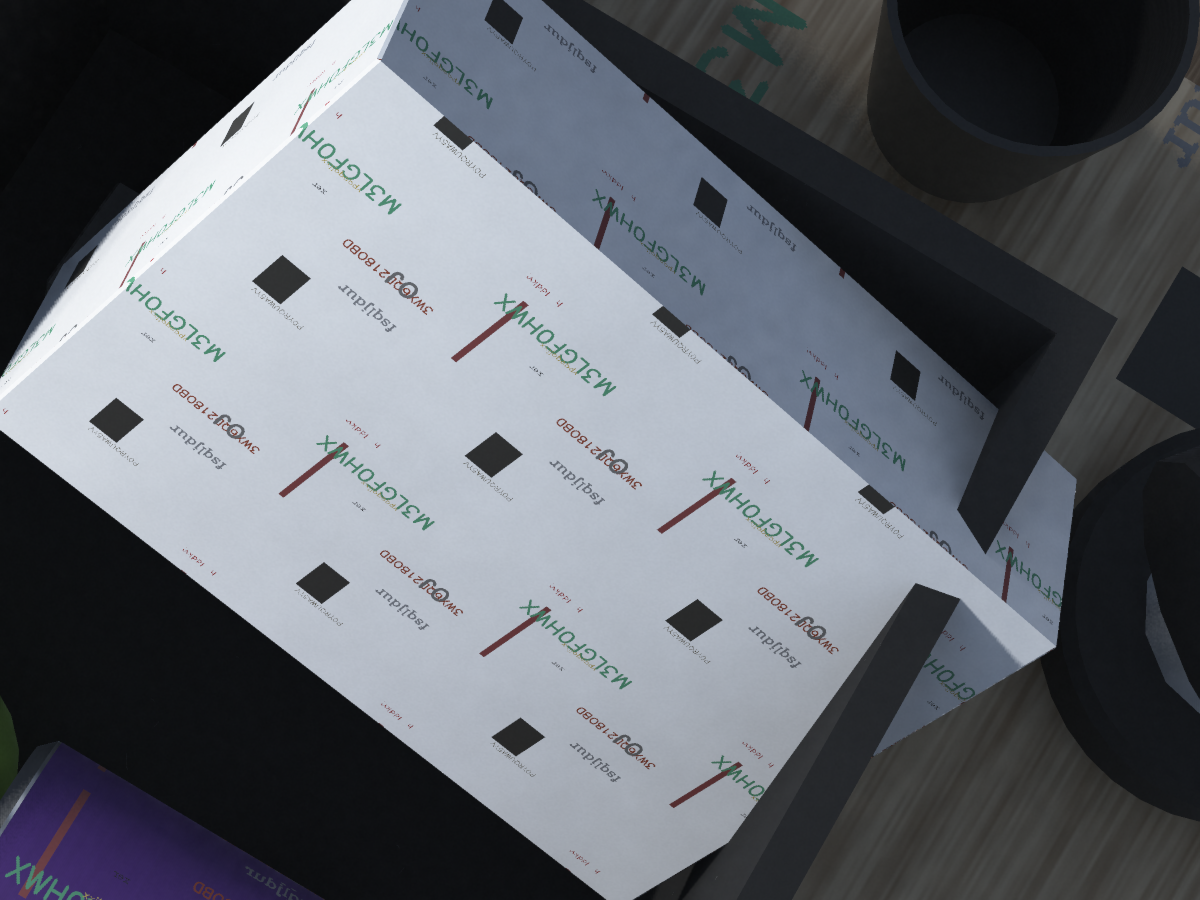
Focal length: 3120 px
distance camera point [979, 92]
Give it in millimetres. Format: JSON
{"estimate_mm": 990}
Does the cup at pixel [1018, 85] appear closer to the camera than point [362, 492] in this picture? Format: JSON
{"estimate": false}
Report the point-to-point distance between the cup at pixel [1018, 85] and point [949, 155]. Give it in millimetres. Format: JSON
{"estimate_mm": 81}
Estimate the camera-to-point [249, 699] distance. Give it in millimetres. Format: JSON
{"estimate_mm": 931}
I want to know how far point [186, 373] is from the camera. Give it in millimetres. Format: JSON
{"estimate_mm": 739}
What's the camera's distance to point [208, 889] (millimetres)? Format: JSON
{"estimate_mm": 805}
